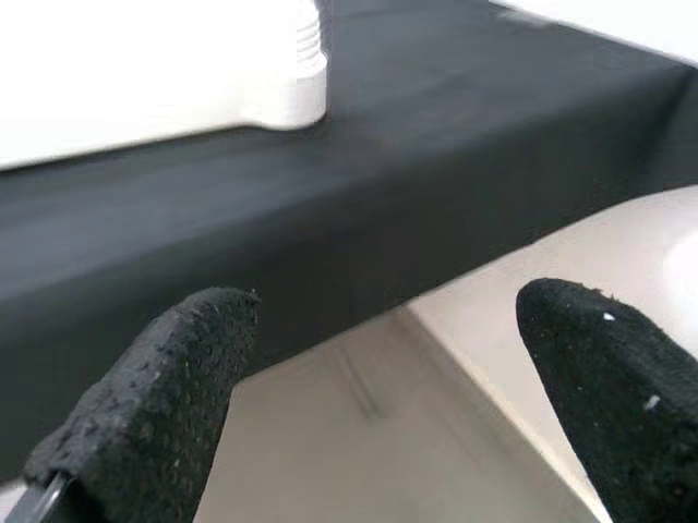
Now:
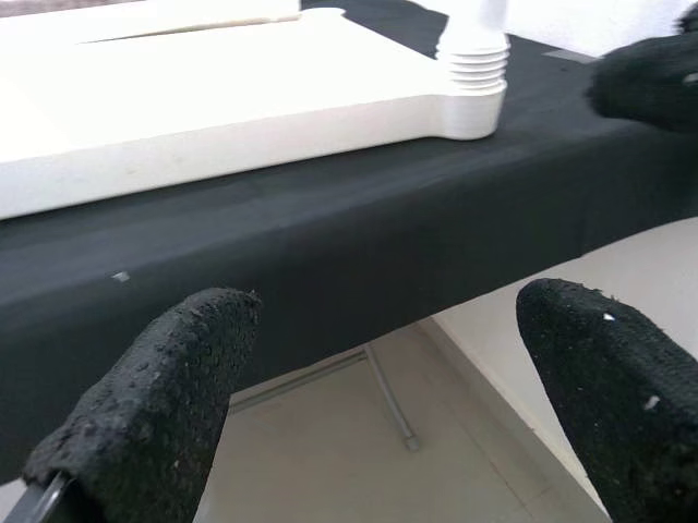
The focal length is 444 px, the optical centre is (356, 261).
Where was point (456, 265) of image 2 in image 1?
[347, 291]
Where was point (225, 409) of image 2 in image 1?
on the gripper
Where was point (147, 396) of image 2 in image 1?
on the gripper
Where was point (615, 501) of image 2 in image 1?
on the gripper
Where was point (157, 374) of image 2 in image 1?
on the gripper
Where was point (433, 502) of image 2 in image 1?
out of view
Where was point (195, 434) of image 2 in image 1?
on the gripper
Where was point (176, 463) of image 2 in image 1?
on the gripper
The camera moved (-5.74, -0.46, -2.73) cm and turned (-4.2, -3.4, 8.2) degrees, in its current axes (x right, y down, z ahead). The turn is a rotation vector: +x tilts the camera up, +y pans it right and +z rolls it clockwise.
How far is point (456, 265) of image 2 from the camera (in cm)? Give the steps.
In image 1: (347, 291)
Lens distortion: small
With the camera's turn undone = (347, 291) rotated by (4.2, 3.4, -8.2) degrees = (375, 258)
Shift in x = 375 - 456 = -81 px
Pixels from centre = 375 - 356 = 19 px
Depth = (focal length * move right - pixels from centre * move ahead) / shift = (444 * (-5.74) - 19 * (-2.73)) / (-81) = (-2548.56 - (-51.87)) / (-81) = -2496.69 / (-81) = 30.8 cm
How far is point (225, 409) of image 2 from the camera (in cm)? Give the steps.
In image 1: it moves with the camera, so can't triangulate
Depth by eye: about 8.9 cm
